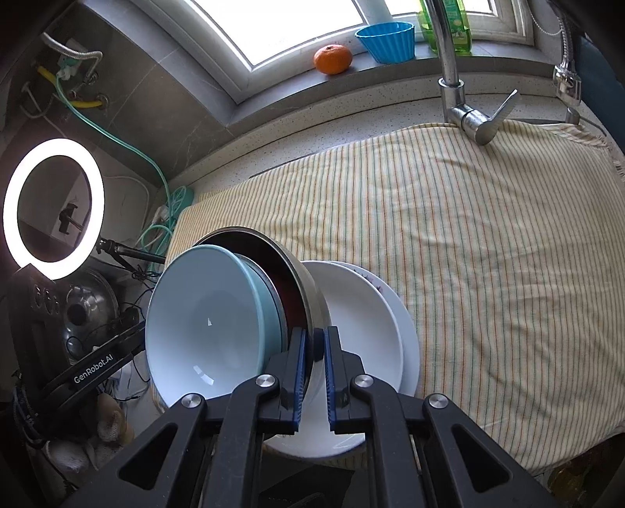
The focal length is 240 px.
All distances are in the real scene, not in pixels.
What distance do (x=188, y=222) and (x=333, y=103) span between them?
1.274ft

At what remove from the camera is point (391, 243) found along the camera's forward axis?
0.248 meters

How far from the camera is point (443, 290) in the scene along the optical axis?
209 mm

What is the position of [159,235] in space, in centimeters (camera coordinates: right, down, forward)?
(-39.9, -9.3, 52.9)

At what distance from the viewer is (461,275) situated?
0.670 ft

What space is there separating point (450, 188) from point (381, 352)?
0.654ft

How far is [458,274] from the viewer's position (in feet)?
0.677

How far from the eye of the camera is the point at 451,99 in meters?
0.220

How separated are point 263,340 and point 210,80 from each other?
605 millimetres

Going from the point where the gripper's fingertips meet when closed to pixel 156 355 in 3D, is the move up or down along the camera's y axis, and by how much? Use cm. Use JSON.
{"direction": "down", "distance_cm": 2.3}

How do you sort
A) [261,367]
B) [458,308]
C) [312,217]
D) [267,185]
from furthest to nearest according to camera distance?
[267,185] > [312,217] > [458,308] > [261,367]

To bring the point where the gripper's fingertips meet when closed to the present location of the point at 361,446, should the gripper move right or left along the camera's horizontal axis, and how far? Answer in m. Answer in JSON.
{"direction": "right", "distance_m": 0.039}

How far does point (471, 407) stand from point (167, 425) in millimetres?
230

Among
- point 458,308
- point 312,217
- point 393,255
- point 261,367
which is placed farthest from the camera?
point 312,217

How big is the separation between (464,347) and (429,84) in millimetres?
442

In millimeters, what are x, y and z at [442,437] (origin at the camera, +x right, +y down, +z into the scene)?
(36, 46, 48)

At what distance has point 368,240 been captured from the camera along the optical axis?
0.845 ft

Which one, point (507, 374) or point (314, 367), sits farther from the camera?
point (507, 374)

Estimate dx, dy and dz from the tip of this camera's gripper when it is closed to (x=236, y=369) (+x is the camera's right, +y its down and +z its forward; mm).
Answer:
(-51, 26, 11)

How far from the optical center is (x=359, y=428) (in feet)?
0.214

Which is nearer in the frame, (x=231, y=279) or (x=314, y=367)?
(x=314, y=367)

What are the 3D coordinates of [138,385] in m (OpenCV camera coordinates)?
(-0.436, 0.283, 0.433)

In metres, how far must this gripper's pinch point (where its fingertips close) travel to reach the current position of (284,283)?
0.035

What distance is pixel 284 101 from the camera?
39.5 centimetres

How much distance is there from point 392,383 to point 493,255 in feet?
0.529

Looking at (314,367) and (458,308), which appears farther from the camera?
(458,308)

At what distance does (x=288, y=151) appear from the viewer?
1.462ft
